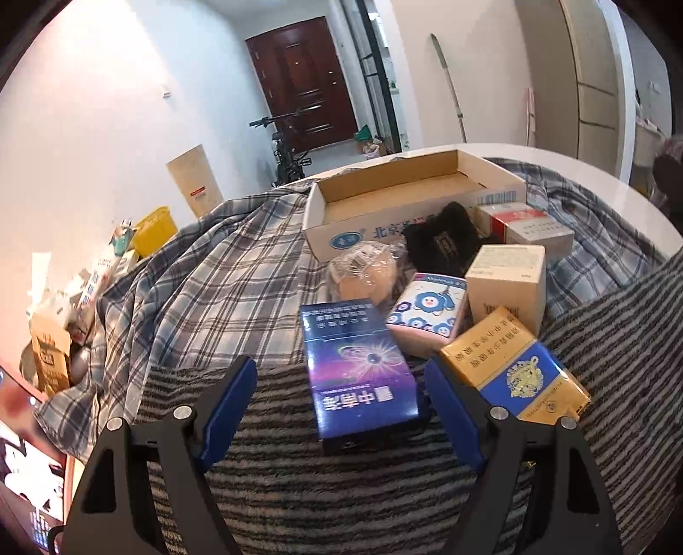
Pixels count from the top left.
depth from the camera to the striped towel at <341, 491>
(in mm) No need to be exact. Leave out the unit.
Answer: 95
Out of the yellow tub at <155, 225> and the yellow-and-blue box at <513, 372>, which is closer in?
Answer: yellow-and-blue box
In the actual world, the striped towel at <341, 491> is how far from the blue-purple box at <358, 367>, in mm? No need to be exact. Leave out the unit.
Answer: 65
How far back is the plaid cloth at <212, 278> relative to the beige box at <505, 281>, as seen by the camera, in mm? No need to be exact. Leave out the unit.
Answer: 190
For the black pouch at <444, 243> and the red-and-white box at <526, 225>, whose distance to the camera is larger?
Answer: black pouch
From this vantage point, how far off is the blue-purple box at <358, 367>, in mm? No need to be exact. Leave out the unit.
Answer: 123
